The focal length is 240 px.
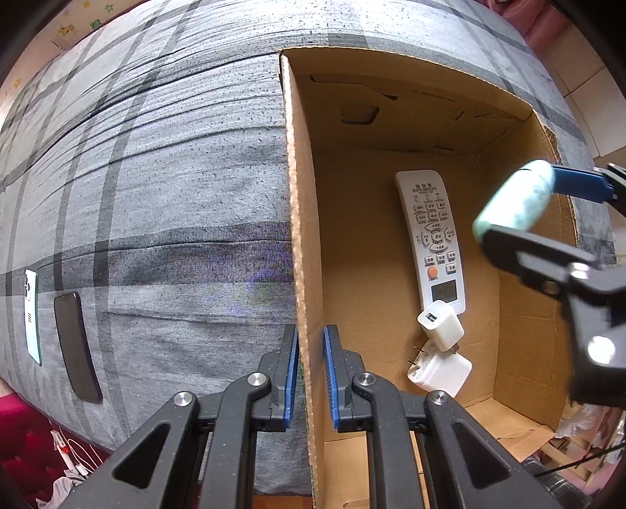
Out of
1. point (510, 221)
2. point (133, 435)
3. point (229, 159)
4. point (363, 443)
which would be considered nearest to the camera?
point (133, 435)

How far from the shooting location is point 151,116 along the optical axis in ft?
0.72

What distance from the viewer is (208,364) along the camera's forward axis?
199 mm

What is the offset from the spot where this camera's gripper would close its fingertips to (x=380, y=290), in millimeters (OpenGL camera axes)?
(62, 17, -72)

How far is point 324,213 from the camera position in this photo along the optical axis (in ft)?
0.67

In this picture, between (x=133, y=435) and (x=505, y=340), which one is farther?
(x=505, y=340)

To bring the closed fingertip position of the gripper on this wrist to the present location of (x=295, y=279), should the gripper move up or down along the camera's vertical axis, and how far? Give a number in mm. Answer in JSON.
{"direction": "up", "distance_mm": 31}

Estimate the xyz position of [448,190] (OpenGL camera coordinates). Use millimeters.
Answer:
(143, 82, -207)

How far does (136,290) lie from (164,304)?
1.61 inches

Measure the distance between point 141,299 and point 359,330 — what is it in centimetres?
21.8

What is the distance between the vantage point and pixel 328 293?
0.665 feet

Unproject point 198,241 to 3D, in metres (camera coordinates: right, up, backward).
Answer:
(-0.103, 0.027, -0.208)

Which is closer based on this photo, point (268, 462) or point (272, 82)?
point (268, 462)

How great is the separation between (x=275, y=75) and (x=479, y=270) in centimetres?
32.0

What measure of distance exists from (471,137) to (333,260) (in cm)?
18.8

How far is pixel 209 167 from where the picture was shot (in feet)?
0.70

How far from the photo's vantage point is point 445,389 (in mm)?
167

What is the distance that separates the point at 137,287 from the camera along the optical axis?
205 mm

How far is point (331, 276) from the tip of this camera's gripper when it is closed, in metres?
0.08

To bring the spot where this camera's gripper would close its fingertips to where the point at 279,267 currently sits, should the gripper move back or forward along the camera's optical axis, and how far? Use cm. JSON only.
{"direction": "forward", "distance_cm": 7.5}

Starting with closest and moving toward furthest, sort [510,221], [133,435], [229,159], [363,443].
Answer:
[133,435], [510,221], [363,443], [229,159]

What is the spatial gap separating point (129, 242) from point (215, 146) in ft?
0.46

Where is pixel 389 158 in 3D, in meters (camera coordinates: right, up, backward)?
(0.078, 0.109, -0.208)

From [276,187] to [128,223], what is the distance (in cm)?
17.4

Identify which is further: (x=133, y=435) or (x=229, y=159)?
(x=229, y=159)

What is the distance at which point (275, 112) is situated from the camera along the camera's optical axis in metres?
0.22

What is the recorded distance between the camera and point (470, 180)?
0.682 feet
